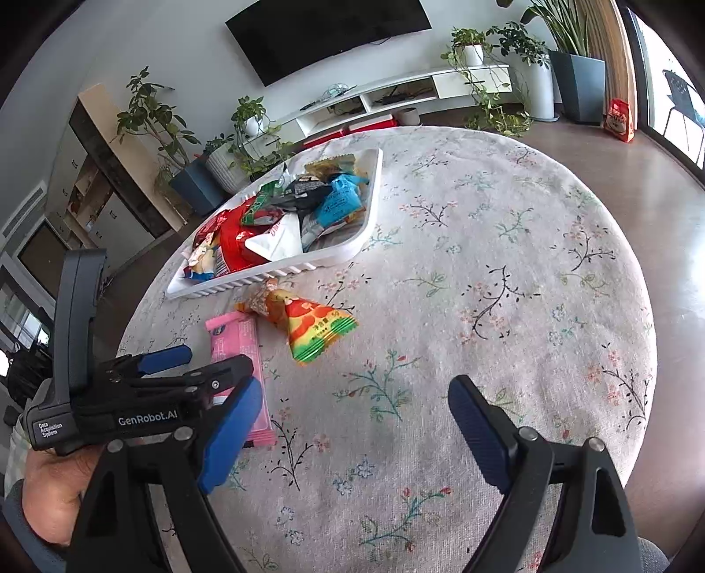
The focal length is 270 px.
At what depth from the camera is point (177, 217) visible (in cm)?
241.5

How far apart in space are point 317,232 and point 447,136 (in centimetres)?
25.0

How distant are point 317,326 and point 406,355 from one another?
5.4 centimetres

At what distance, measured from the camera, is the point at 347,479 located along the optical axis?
0.384 ft

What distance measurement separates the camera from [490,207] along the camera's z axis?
0.194m

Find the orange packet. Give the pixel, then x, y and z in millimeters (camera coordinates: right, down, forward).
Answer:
[304, 321], at (-29, 9, 158)

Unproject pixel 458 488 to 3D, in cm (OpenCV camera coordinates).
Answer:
(4.7, 8.1, 9.4)

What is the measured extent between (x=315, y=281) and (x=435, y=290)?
0.099 m

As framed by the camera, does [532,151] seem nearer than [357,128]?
Yes

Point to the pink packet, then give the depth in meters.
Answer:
[233,339], 0.193 meters

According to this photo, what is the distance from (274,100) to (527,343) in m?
2.350

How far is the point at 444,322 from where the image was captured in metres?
0.152

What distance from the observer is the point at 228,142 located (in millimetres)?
1728

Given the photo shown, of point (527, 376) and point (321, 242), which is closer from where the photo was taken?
point (527, 376)

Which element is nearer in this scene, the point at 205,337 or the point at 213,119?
the point at 205,337

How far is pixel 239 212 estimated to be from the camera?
272mm

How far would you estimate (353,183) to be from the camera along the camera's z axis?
0.802 ft

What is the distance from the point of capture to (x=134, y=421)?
0.101m

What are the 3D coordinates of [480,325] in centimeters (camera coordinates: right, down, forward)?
(7.2, 1.1, 14.0)
